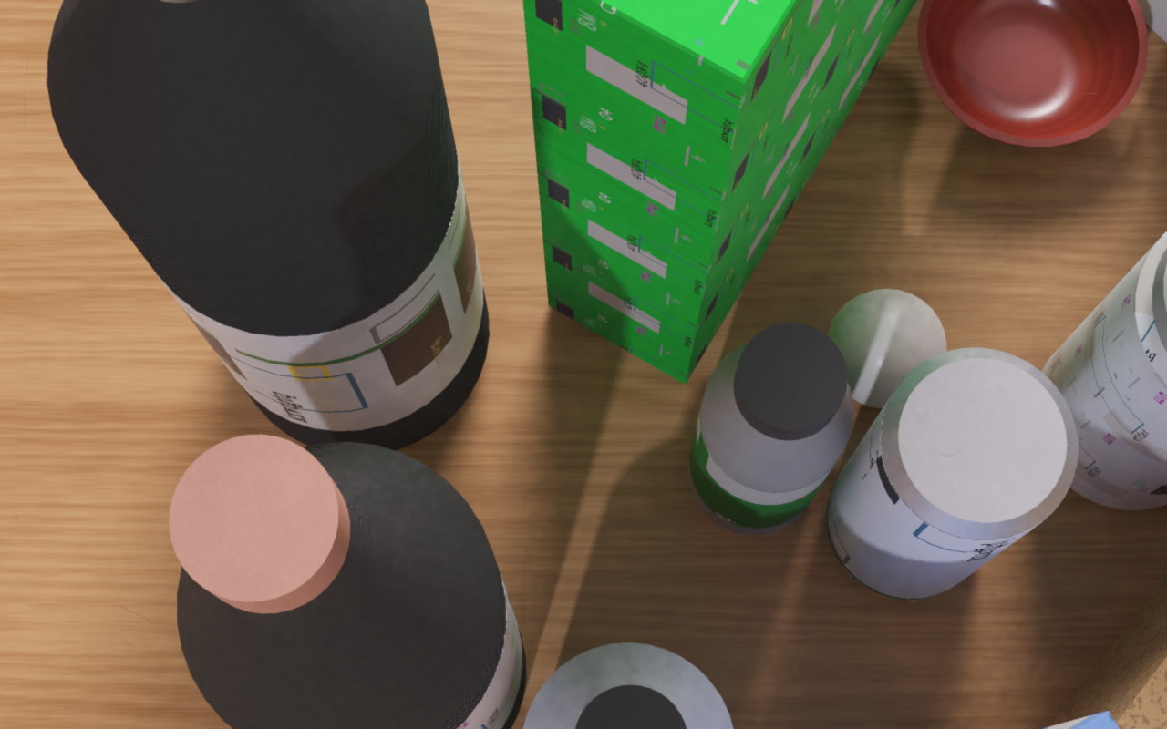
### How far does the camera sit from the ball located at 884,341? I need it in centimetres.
about 61.7 cm

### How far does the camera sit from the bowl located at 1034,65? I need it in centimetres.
about 67.8 cm

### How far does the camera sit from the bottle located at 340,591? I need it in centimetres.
about 36.8 cm

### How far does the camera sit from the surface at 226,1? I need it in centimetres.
about 37.4 cm

